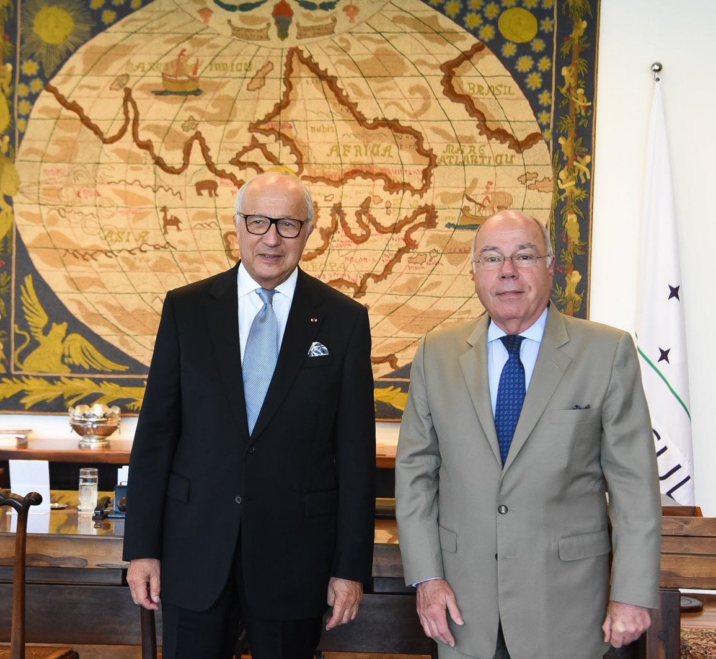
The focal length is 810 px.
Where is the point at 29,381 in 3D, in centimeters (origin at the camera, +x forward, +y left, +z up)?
(410, 167, -27)

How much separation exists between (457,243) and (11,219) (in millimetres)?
2261

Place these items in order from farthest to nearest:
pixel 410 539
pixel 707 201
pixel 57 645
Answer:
pixel 707 201
pixel 57 645
pixel 410 539

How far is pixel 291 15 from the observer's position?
4042 millimetres

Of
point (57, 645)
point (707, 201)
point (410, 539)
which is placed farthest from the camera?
point (707, 201)

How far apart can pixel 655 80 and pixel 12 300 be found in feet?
11.1

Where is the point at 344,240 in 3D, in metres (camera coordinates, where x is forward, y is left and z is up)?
(4.01, 0.07, 0.44)

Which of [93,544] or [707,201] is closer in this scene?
[93,544]

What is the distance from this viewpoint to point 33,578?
2539mm

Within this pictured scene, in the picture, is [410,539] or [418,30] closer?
[410,539]

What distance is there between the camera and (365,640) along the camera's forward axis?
2.52 metres

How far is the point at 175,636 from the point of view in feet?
6.21

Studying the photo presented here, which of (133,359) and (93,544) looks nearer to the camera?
(93,544)

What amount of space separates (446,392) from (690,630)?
239cm

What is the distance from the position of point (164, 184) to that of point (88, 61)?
74 centimetres

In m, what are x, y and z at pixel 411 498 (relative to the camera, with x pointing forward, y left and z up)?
(1.90, -0.13, -0.40)

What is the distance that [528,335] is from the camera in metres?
1.92

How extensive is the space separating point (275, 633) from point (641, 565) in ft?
2.77

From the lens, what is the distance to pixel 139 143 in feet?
13.3

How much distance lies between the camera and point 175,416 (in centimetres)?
196

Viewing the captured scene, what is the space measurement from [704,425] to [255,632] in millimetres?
2856

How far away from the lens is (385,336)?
13.2 feet

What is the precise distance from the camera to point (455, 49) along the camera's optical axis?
3985 mm
